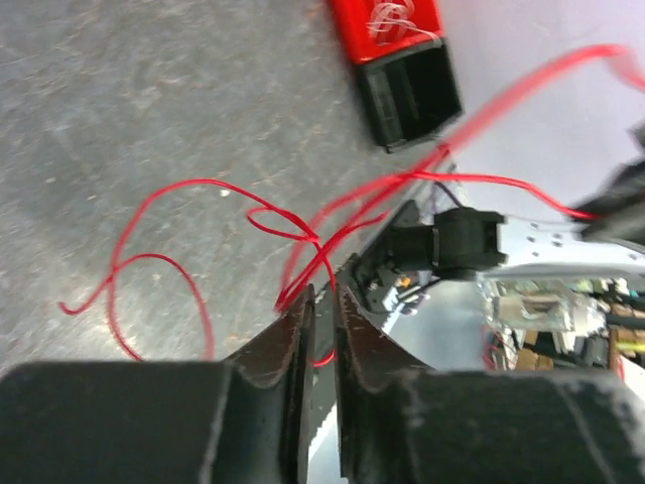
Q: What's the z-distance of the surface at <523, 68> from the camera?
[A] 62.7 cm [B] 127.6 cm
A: A
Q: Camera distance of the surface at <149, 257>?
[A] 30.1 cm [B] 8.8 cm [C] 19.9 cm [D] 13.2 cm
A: A
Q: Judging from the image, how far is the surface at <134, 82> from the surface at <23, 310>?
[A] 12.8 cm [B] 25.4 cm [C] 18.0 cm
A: C
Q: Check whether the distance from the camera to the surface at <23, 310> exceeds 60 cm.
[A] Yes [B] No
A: B
